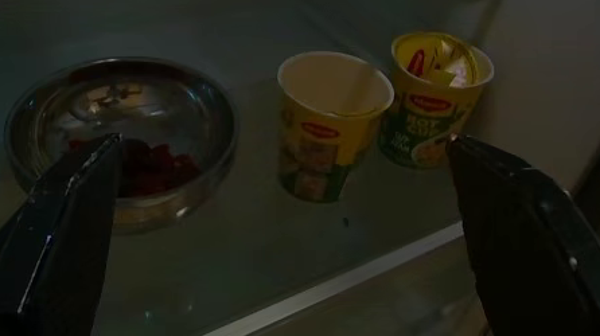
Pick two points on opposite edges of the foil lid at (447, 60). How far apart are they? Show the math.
Physical span: about 6.9 cm
Edge pixels: (396, 52), (478, 65)
Span in the image = sqrt((478 - 396)^2 + (65 - 52)^2) = 83 px
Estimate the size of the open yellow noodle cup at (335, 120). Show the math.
Physical span: about 11.9 cm
Edge pixels: (335, 53), (335, 200)
Span in the image = 200 - 53 = 147 px
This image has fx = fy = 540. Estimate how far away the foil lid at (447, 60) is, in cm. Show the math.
Distance from the camera = focal length * physical span / span in the image = 540 * 6.9 / 83 = 44.9 cm
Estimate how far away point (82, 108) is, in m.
0.41
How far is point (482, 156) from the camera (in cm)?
9.3
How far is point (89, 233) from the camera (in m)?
0.09
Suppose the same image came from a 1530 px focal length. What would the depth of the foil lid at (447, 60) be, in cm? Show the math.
Distance from the camera = focal length * physical span / span in the image = 1530 * 6.9 / 83 = 127.2 cm
